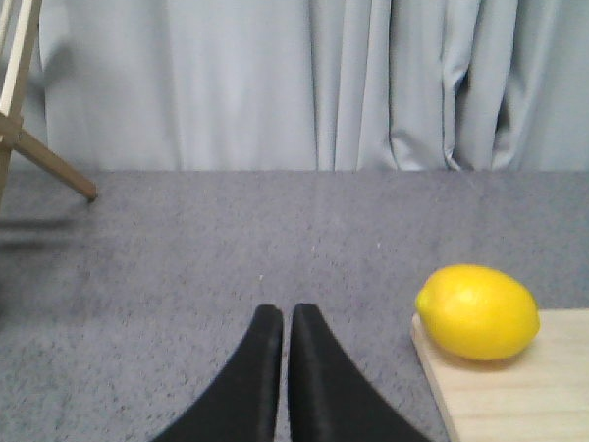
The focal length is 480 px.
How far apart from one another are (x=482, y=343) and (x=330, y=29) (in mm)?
443

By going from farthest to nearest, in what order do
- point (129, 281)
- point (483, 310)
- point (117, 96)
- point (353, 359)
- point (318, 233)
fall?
point (117, 96) > point (318, 233) > point (129, 281) > point (353, 359) > point (483, 310)

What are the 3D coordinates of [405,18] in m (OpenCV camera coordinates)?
(0.138, -0.252, 0.597)

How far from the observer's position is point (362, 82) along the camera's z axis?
0.63 metres

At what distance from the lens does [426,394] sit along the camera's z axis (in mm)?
360

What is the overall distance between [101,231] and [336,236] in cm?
26.7

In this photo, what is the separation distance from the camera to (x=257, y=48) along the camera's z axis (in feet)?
2.01

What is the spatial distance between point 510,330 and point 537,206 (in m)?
0.34

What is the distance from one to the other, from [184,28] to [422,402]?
52.3 centimetres

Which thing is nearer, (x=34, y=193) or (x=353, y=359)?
(x=353, y=359)

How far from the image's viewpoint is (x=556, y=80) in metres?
0.68

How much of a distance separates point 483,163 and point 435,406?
1.462ft

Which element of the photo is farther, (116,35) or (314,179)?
(314,179)

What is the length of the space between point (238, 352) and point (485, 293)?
0.28 m

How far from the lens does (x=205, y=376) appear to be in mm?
370

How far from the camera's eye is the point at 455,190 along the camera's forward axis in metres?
0.65

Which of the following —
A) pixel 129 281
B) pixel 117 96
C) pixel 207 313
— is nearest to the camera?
pixel 207 313

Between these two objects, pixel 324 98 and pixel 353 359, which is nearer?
pixel 353 359

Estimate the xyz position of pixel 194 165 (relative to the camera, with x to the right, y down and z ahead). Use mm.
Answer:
(-146, -81, 704)

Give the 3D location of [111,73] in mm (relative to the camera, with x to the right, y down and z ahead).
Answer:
(-236, -191, 619)

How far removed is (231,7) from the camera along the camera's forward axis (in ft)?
1.97

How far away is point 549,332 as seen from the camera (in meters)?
0.39

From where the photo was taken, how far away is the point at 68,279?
47.3 cm
